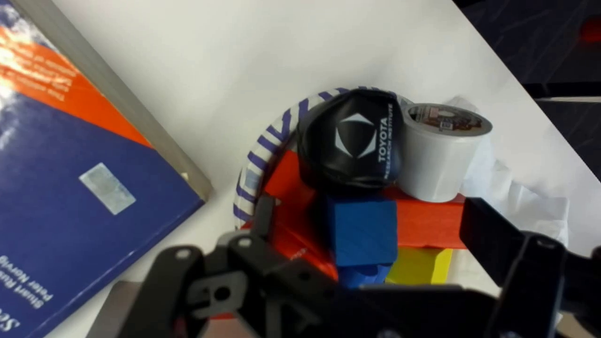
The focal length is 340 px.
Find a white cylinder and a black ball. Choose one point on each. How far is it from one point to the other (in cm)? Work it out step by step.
White cylinder: pixel (443, 132), depth ≈ 18.4 cm
Black ball: pixel (349, 128), depth ≈ 16.6 cm
Difference in the image plane ≈ 5.3 cm
Depth difference = 18.4 − 16.6 = 1.8 cm
Distance = √(difference in the image plane² + depth difference²) = √(5.3² + 1.8²) = 5.6 cm
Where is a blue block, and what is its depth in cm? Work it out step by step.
Pixel: (362, 218)
Opposite edges: (330, 232), (396, 229)
Size in the image = √((396 − 330)² + (232 − 229)²) = 66 px
Real size ≈ 3.3 cm
Depth = focal length × real size / size in the image = 340 × 3.3 / 66 = 17.0 cm
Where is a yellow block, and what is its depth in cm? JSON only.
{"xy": [420, 266], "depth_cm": 21.2}
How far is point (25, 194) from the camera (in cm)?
16.7
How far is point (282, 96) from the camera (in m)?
0.23
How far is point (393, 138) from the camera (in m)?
0.17
